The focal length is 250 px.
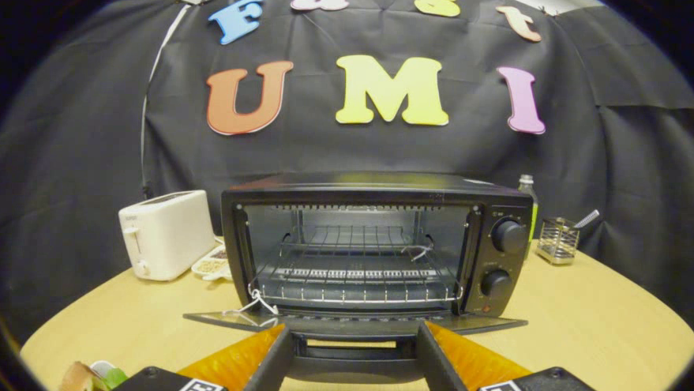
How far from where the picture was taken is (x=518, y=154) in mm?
772

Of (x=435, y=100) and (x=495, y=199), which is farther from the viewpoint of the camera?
(x=435, y=100)

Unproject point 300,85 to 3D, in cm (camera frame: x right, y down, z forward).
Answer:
(-16.9, -45.8, 82.4)

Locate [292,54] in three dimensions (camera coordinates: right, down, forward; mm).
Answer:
(-214, -637, 816)

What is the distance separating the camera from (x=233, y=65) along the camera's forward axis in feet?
2.706

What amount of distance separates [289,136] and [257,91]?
257 mm

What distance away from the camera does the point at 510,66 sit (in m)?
0.734

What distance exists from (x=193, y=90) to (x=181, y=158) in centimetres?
34.1

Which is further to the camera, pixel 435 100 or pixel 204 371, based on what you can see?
pixel 435 100

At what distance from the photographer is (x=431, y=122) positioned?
802mm

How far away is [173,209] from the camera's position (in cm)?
43.7

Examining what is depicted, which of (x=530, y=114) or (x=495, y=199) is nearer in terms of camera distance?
(x=495, y=199)

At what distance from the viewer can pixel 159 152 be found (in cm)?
80.3

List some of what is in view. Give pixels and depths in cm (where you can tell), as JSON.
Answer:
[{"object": "food", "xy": [91, 382]}, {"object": "toaster oven", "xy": [373, 246]}, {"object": "wooden table", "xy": [598, 329]}, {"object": "white toaster", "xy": [167, 233], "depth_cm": 42.5}, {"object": "bare wire rack", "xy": [357, 278]}]

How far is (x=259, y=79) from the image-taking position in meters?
0.828

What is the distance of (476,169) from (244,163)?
2.634 feet

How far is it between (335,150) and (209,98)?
1.900 feet

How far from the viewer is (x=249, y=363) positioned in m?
0.087
